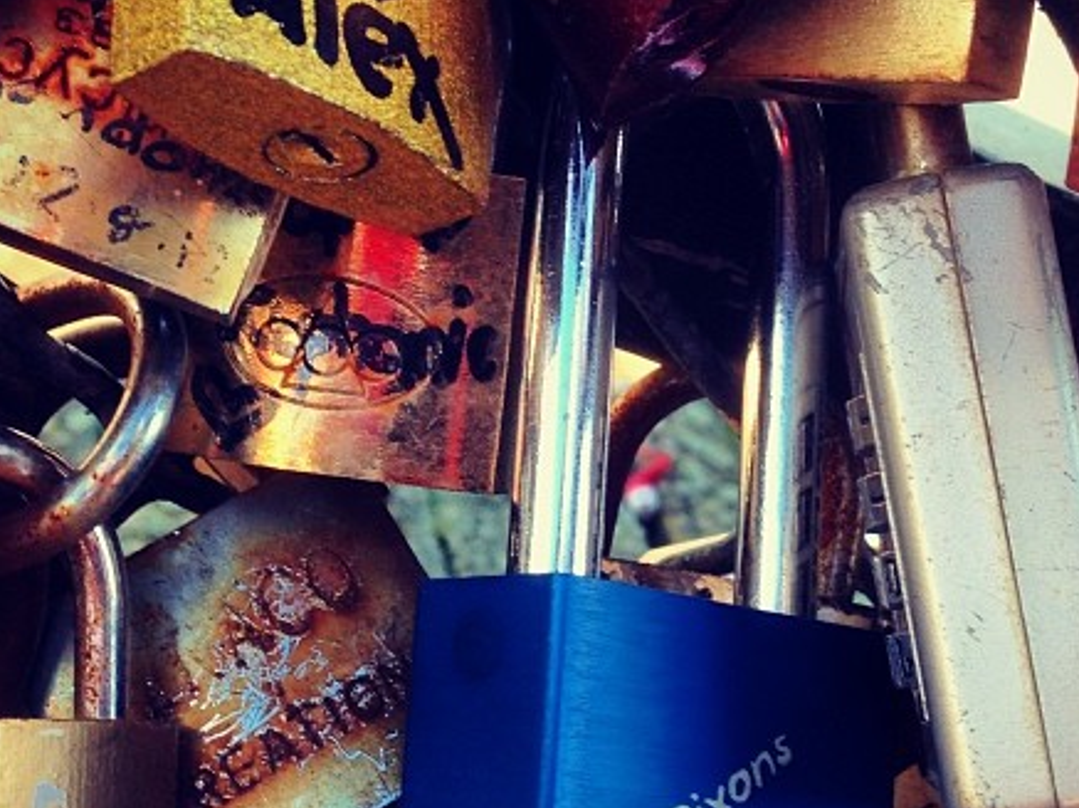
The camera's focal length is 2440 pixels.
the curved metal shackle at (786,376) long side: 4.3 cm.
farther one between the brushed aluminum padlock at (643,789) and the brass padlock at (277,678): The brass padlock.
